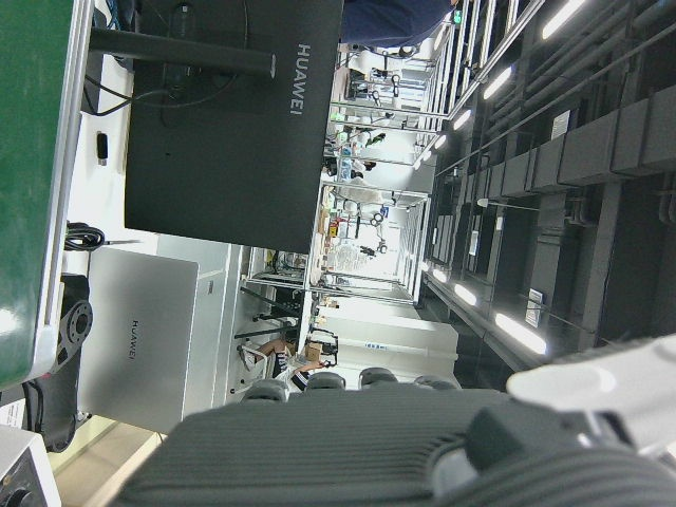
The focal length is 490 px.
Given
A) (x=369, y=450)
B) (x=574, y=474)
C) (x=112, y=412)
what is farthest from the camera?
(x=112, y=412)

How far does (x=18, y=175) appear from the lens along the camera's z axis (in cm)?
28.8

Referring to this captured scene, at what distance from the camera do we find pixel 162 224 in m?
0.78

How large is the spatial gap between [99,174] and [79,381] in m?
0.35

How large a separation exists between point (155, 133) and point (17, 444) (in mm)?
478

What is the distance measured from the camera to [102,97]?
2.498 feet

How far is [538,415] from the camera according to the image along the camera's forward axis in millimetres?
81

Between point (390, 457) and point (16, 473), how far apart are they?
1.593 feet

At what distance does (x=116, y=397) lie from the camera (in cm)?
86.2

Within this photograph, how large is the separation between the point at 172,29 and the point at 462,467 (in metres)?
0.79

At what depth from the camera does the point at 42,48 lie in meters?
0.29

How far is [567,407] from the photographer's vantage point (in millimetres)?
85

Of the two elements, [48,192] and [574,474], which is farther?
[48,192]

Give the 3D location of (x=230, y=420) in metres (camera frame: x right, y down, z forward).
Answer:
(-0.022, 0.033, 0.098)

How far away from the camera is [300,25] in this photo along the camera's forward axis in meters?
0.71

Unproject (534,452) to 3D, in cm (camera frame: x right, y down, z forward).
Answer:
(2.9, 2.9, 7.2)

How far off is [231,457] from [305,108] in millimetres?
692

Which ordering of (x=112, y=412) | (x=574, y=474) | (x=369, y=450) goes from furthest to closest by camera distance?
(x=112, y=412) > (x=369, y=450) > (x=574, y=474)

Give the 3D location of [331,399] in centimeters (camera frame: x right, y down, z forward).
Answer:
(-0.2, 3.1, 10.6)

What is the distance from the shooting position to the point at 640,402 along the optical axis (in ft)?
0.28

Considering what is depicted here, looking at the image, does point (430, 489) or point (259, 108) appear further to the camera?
point (259, 108)

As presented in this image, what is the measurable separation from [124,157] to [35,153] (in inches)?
23.37

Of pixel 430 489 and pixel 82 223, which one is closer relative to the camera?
pixel 430 489
